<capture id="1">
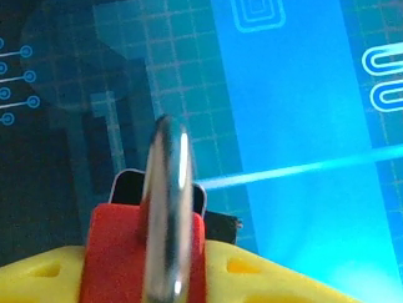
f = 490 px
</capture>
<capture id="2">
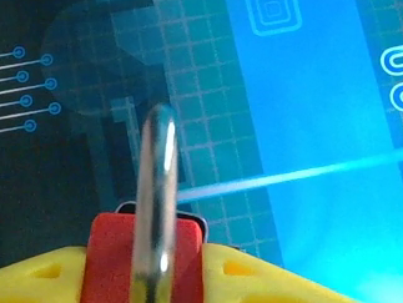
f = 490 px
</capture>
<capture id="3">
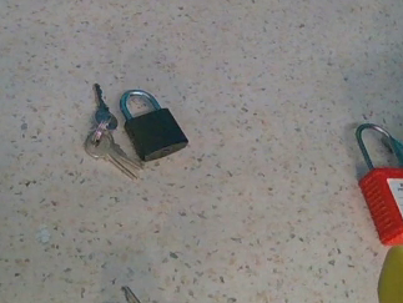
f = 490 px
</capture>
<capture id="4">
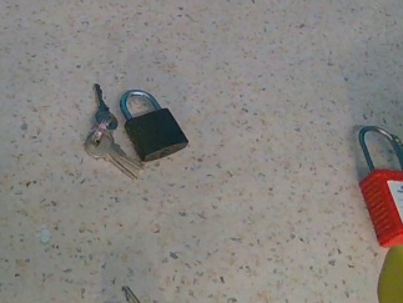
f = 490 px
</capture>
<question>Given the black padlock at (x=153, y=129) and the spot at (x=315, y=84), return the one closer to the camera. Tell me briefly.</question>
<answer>Should be the black padlock at (x=153, y=129).</answer>
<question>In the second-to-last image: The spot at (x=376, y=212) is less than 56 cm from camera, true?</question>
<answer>Yes</answer>
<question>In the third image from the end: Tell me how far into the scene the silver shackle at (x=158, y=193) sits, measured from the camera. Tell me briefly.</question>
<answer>That's 6.7 cm.</answer>
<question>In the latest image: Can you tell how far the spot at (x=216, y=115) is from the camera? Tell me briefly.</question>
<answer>Estimated at 34.3 cm.</answer>
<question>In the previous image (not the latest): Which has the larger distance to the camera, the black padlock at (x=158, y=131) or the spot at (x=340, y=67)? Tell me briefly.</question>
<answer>The spot at (x=340, y=67), I'd say.</answer>
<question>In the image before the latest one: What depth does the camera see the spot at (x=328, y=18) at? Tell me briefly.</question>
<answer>It's 44.4 cm away.</answer>
